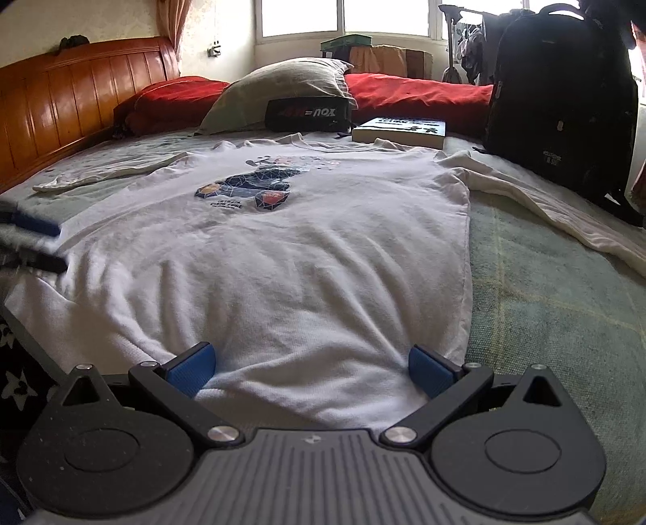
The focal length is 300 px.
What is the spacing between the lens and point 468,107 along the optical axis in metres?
0.645

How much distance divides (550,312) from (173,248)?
0.277m

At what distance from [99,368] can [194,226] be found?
148mm

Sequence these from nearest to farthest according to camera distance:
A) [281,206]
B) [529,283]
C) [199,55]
[529,283], [281,206], [199,55]

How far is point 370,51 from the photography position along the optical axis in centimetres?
146.1

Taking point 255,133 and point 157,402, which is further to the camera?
point 255,133

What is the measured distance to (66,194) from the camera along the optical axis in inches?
15.81

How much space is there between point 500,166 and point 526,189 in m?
0.138

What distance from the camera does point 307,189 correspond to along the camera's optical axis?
0.968 feet

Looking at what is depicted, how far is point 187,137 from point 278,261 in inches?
28.97

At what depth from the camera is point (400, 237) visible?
0.212m

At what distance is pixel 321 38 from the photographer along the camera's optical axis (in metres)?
1.971

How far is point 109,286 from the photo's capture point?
6.80 inches

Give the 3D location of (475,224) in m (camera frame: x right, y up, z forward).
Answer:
(0.145, 0.048, 0.239)

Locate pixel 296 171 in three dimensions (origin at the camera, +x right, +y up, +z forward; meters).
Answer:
(-0.021, 0.127, 0.342)

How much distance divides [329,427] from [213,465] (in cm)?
7.2

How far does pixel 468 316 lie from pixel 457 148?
1.644 ft

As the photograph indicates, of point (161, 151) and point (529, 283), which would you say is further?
point (161, 151)

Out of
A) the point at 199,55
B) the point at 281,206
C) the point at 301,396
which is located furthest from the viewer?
the point at 199,55

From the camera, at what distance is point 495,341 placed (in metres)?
0.141

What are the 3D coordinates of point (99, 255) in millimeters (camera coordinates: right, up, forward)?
(-184, 19, 210)

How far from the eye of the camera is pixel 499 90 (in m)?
0.485
